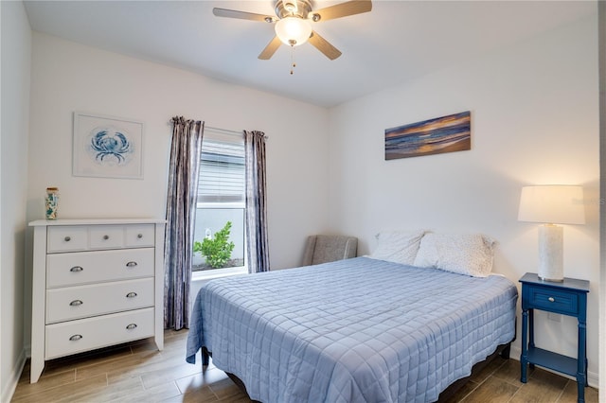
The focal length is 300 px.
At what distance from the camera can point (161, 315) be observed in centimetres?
264

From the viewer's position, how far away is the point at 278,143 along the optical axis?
12.9 feet

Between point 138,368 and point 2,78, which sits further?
point 138,368

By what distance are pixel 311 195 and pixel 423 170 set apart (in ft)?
5.09

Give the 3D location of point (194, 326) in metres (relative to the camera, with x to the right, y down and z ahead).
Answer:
(-0.79, 0.92, 2.23)

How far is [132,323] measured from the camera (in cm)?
251

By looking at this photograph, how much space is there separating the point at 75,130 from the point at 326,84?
2.53 m

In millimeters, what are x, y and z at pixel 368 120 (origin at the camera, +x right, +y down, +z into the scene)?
(836, -1028, 3863)

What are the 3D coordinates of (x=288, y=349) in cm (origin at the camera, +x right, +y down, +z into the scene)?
(-7, 69, 142)

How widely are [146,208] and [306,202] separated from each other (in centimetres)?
199

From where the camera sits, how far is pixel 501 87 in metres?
2.70

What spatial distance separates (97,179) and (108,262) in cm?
83

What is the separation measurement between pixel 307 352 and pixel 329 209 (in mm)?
3159

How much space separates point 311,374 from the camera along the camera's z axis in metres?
1.30

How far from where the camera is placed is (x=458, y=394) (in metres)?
2.04

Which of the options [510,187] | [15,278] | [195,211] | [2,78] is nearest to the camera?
[2,78]

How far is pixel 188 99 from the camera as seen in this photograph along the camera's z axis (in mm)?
3240

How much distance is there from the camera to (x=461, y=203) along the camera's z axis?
2961mm

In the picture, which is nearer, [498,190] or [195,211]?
[498,190]

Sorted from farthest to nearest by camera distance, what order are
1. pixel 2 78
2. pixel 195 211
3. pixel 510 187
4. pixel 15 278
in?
pixel 195 211 > pixel 510 187 > pixel 15 278 > pixel 2 78

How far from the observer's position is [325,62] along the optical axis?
298 centimetres

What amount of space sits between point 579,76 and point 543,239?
1.27 m
